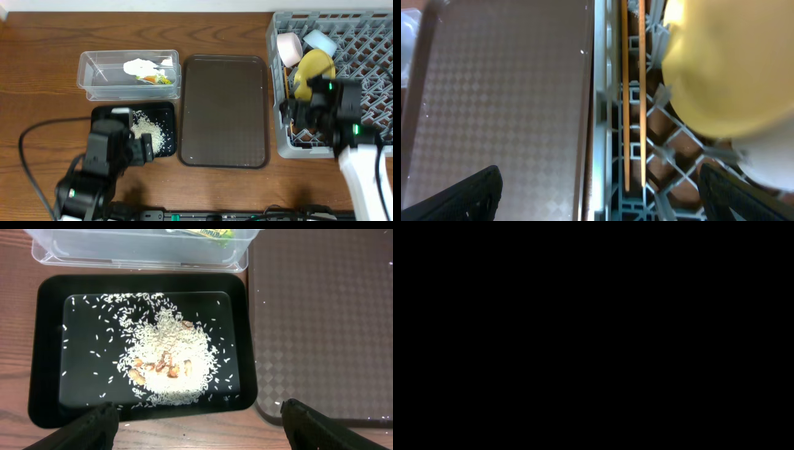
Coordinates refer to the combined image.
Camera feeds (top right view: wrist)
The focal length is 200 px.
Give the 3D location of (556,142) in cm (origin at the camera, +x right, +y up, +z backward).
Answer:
(-5.2, -4.4, -26.7)

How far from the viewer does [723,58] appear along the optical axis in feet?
0.520

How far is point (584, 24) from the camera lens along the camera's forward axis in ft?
0.927

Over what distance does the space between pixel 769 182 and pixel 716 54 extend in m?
0.123

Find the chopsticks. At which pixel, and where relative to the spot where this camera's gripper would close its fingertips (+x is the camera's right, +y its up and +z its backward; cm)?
(642, 93), offset (5.6, 5.4, -14.3)

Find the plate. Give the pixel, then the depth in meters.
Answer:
[726,68], 0.153 meters

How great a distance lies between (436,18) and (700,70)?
0.416m

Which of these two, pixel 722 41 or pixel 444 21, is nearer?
pixel 722 41

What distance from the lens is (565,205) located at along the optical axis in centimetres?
25.3

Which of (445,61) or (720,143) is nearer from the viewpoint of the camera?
(720,143)

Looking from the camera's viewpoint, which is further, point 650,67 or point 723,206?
point 650,67

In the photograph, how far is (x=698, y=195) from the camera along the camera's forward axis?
0.224m

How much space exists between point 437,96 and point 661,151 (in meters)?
0.348

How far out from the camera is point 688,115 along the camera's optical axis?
0.179 m

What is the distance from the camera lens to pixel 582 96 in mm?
269

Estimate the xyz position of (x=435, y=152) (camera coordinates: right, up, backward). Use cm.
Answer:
(-24.6, -6.6, -30.3)

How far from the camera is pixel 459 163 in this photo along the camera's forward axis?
11.49 inches

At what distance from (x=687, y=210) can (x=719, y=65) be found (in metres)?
0.162

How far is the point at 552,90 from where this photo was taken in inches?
10.98
